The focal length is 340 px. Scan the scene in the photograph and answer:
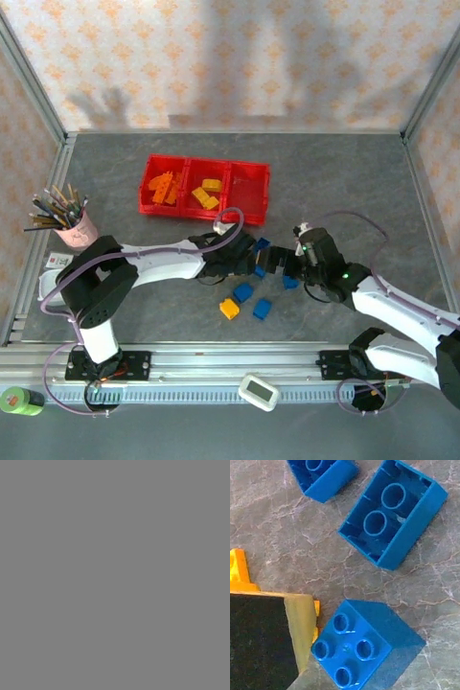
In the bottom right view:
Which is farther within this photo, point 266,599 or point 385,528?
point 385,528

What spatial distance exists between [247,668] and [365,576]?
86 millimetres

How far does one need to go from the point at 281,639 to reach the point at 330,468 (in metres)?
0.098

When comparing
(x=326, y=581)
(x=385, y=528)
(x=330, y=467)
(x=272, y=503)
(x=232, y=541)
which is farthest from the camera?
(x=232, y=541)

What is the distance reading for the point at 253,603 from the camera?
0.133 meters

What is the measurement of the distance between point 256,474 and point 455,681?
0.668 feet

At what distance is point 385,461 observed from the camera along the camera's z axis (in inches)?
6.54

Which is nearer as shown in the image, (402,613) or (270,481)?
(402,613)

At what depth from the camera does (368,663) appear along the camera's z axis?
0.467 ft

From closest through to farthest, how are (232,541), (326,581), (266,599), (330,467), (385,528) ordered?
(266,599) < (385,528) < (330,467) < (326,581) < (232,541)

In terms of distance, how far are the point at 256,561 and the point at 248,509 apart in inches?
1.74

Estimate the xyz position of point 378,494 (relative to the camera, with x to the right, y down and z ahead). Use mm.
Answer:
(17, -42, 176)

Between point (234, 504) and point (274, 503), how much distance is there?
0.160 feet

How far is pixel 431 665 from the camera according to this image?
165mm

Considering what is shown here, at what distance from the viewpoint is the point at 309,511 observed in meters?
0.223

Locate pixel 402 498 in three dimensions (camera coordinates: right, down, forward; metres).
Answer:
(0.029, -0.039, 0.171)

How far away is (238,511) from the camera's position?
0.266m

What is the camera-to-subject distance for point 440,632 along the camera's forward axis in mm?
164

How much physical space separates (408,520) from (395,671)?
72 mm

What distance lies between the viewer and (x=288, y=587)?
225 mm

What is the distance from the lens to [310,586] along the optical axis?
0.214 meters

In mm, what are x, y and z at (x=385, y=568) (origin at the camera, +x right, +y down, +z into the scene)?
(21, -3, 170)

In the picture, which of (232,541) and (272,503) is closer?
(272,503)
